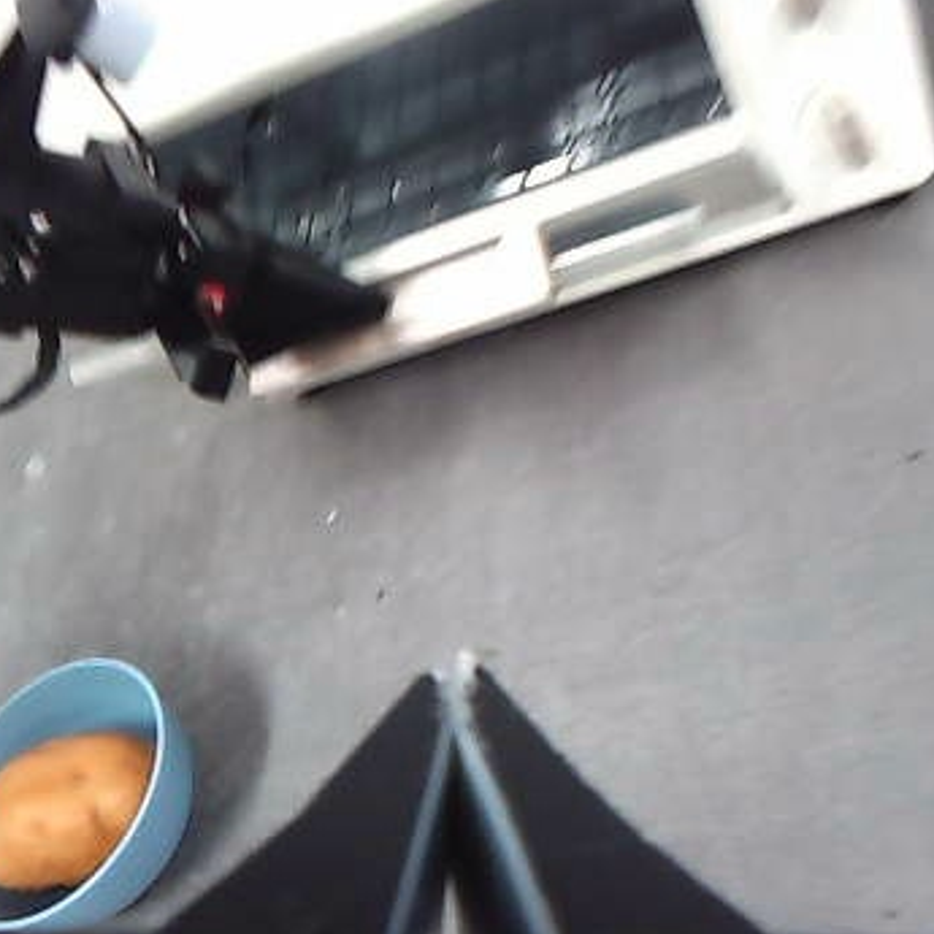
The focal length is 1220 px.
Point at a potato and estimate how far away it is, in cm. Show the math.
Pixel: (52, 813)
Endpoints: (60, 737), (60, 883)
Size in the image = 883 - 737 = 146 px
True size ≈ 6.1 cm
Distance = focal length × true size / size in the image = 1220 × 6.1 / 146 = 51.0 cm
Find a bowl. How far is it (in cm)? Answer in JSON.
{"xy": [82, 697], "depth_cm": 56.5}
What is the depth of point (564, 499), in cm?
56.3
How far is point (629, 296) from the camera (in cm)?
62.1
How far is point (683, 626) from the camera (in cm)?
49.9
